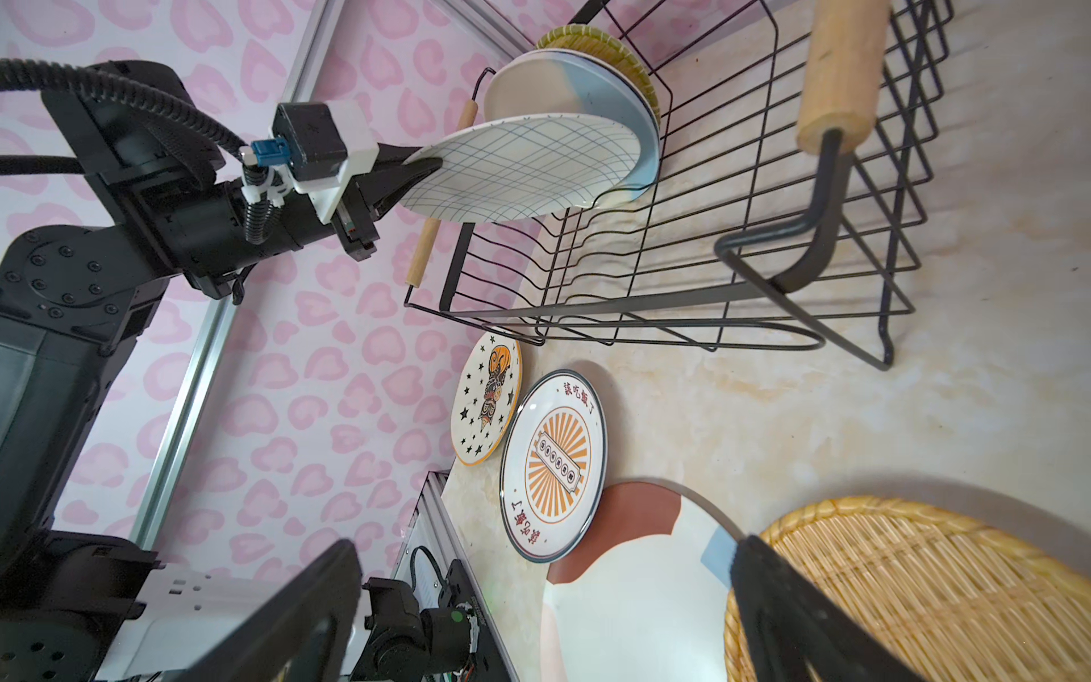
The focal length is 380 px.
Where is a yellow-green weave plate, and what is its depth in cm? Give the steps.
Location: (595, 44)
Edge pixels: (554, 29), (655, 91)
Size in pixels = √((655 - 554)² + (91 - 29)²) = 119 px
Real size ≈ 12.0 cm
Distance = focal length × real size / size in pixels = 380 × 12.0 / 119 = 38.3 cm
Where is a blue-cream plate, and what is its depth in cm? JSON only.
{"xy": [561, 85], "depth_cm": 38.0}
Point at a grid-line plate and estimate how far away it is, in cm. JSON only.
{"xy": [531, 169], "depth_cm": 37.2}
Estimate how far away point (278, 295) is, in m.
0.588
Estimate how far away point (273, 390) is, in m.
0.611
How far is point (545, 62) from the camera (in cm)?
36.6
